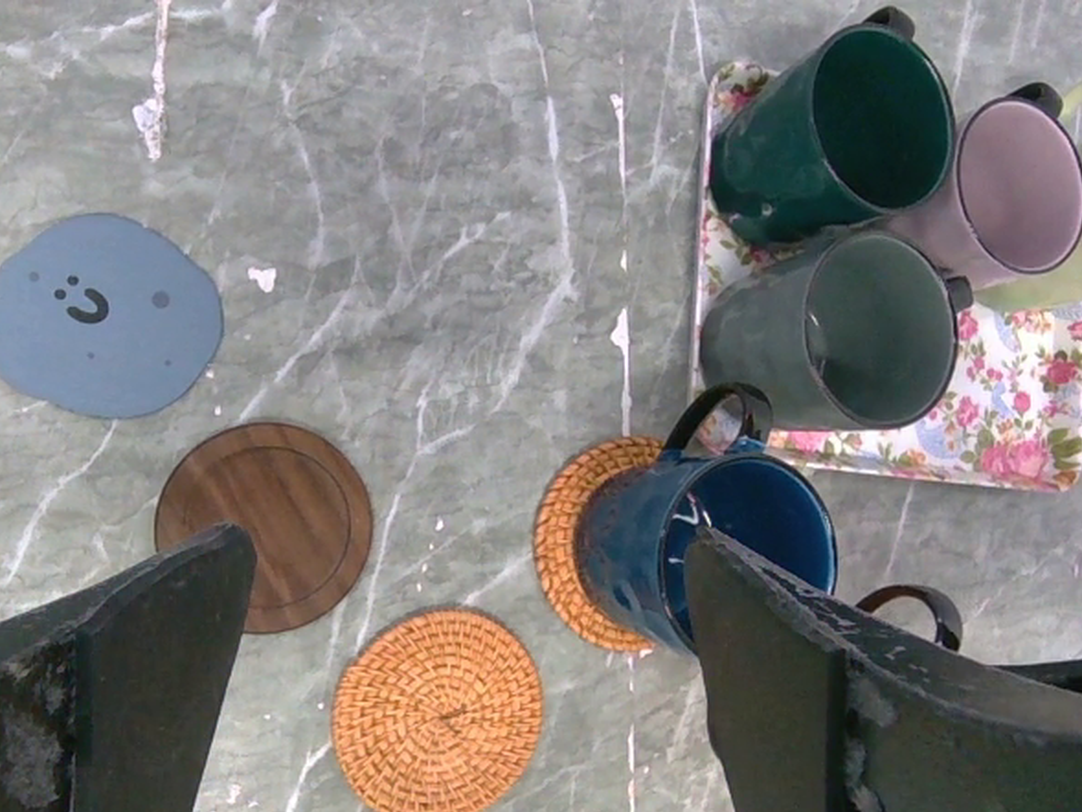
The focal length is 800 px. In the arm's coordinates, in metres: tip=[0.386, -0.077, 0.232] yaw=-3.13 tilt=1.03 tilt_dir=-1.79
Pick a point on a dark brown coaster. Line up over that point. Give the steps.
Dark brown coaster: at (267, 478)
Going straight down, the gripper lands at: (308, 530)
Offset right in the picture ≈ -0.018 m
Offset up in the picture ≈ 0.022 m
Picture right, in the arm's axes = (cos(yaw), sin(yaw)) = (cos(-3.13), sin(-3.13)) = (-1.000, -0.012)
Picture up, in the arm's axes = (-sin(yaw), cos(yaw)) = (0.012, -1.000)
Move = offset right × picture right + offset up × picture up = -0.018 × (-1.000, -0.012) + 0.022 × (0.012, -1.000) = (0.018, -0.022) m
Goal = tip + move = (0.386, -0.077) + (0.018, -0.022) = (0.404, -0.099) m
Distance to move = √(0.018² + (-0.022)²) = 0.028 m
Already lined up (within 0.02 m)? 0.028 ≥ 0.02, so no
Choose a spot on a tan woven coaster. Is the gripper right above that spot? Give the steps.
Tan woven coaster: at (436, 715)
Going straight down, the gripper lands at: (308, 530)
Offset right in the picture ≈ 0.061 m
Offset up in the picture ≈ -0.084 m
Picture right, in the arm's axes = (cos(yaw), sin(yaw)) = (cos(-3.13), sin(-3.13)) = (-1.000, -0.012)
Picture up, in the arm's axes = (-sin(yaw), cos(yaw)) = (0.012, -1.000)
Move = offset right × picture right + offset up × picture up = 0.061 × (-1.000, -0.012) + (-0.084) × (0.012, -1.000) = (-0.062, 0.083) m
Goal = tip + move = (0.386, -0.077) + (-0.062, 0.083) = (0.324, 0.006) m
Distance to move = √((-0.062)² + 0.083²) = 0.104 m
Lined up (within 0.02 m)? 0.104 ≥ 0.02, so no
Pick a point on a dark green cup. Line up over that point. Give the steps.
Dark green cup: at (787, 157)
Going straight down, the gripper lands at: (308, 530)
Offset right in the picture ≈ 0.202 m
Offset up in the picture ≈ 0.174 m
Picture right, in the arm's axes = (cos(yaw), sin(yaw)) = (cos(-3.13), sin(-3.13)) = (-1.000, -0.012)
Picture up, in the arm's axes = (-sin(yaw), cos(yaw)) = (0.012, -1.000)
Move = offset right × picture right + offset up × picture up = 0.202 × (-1.000, -0.012) + 0.174 × (0.012, -1.000) = (-0.200, -0.176) m
Goal = tip + move = (0.386, -0.077) + (-0.200, -0.176) = (0.186, -0.253) m
Distance to move = √((-0.200)² + (-0.176)²) = 0.266 m
Already lined up (within 0.02 m)? 0.266 ≥ 0.02, so no
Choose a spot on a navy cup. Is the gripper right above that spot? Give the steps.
Navy cup: at (739, 495)
Going straight down, the gripper lands at: (308, 530)
Offset right in the picture ≈ 0.185 m
Offset up in the picture ≈ 0.018 m
Picture right, in the arm's axes = (cos(yaw), sin(yaw)) = (cos(-3.13), sin(-3.13)) = (-1.000, -0.012)
Picture up, in the arm's axes = (-sin(yaw), cos(yaw)) = (0.012, -1.000)
Move = offset right × picture right + offset up × picture up = 0.185 × (-1.000, -0.012) + 0.018 × (0.012, -1.000) = (-0.185, -0.020) m
Goal = tip + move = (0.386, -0.077) + (-0.185, -0.020) = (0.201, -0.097) m
Distance to move = √((-0.185)² + (-0.020)²) = 0.186 m
Lined up (within 0.02 m)? 0.186 ≥ 0.02, so no
